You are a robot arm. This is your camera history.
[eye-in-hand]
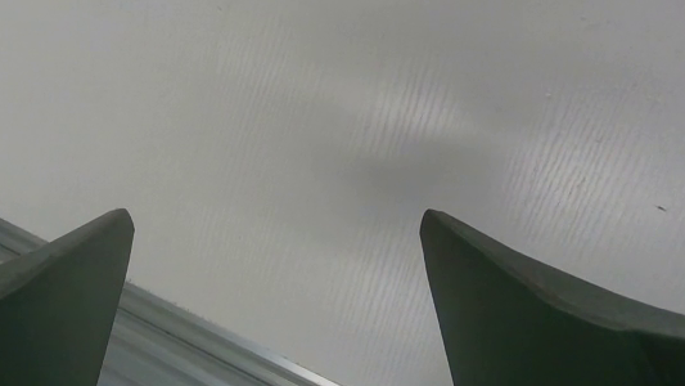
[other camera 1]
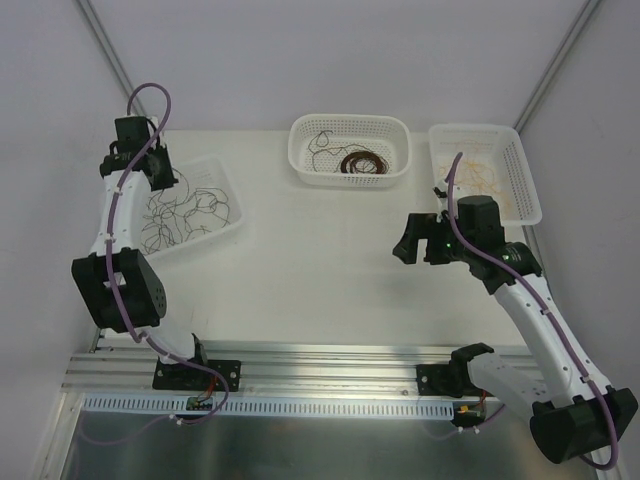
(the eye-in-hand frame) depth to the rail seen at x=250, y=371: 14.6 in
